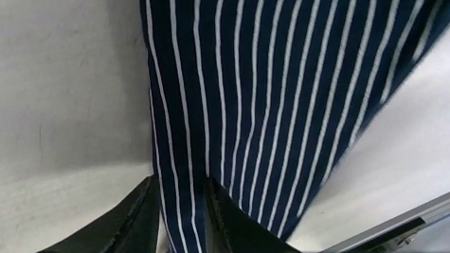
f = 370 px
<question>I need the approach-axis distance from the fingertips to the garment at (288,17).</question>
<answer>3.2 centimeters</answer>
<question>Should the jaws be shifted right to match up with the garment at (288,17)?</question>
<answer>yes</answer>
